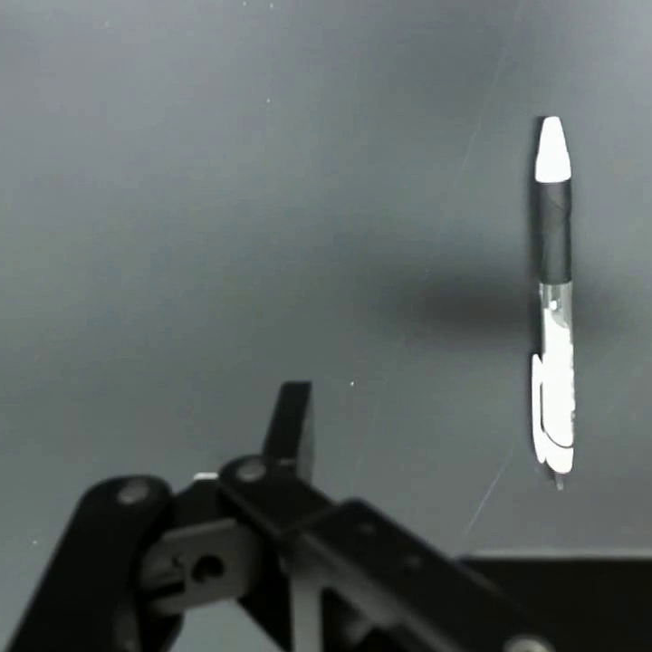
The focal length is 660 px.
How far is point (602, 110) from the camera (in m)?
0.211
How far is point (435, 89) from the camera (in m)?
0.213
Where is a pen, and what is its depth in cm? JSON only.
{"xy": [554, 401], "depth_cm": 24.8}
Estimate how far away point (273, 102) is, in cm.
21.9
